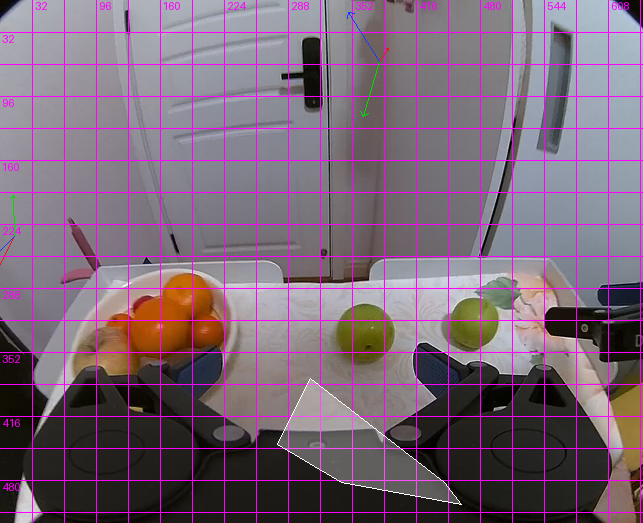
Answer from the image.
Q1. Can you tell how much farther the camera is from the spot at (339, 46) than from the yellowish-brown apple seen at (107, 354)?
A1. 597 mm

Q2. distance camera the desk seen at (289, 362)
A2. 284 mm

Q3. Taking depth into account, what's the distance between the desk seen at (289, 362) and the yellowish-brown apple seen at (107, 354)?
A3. 174 mm

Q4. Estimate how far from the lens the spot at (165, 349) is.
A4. 239 mm

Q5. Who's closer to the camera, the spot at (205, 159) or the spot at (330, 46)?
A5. The spot at (330, 46)

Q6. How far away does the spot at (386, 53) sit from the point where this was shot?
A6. 757 mm

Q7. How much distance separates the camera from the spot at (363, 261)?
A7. 1445 mm

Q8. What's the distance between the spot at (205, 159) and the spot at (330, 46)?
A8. 656 mm

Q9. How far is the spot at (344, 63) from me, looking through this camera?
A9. 848 mm

